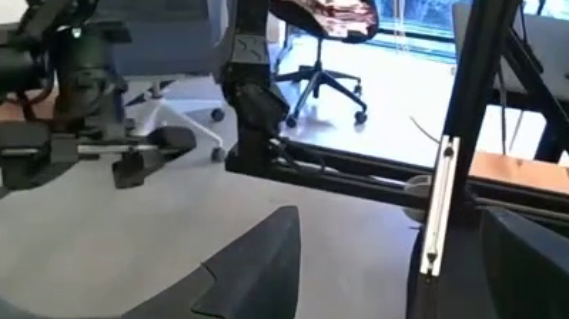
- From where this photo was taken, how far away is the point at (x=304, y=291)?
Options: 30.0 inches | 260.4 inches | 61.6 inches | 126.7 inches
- 61.6 inches
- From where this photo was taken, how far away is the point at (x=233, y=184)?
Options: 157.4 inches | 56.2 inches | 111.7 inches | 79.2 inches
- 79.2 inches
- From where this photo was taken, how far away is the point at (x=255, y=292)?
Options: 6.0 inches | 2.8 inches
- 2.8 inches
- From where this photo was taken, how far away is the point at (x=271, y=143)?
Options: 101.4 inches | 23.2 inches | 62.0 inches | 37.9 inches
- 23.2 inches
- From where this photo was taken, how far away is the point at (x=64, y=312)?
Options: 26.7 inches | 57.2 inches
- 57.2 inches
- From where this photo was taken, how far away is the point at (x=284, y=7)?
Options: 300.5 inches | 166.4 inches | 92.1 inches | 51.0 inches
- 92.1 inches
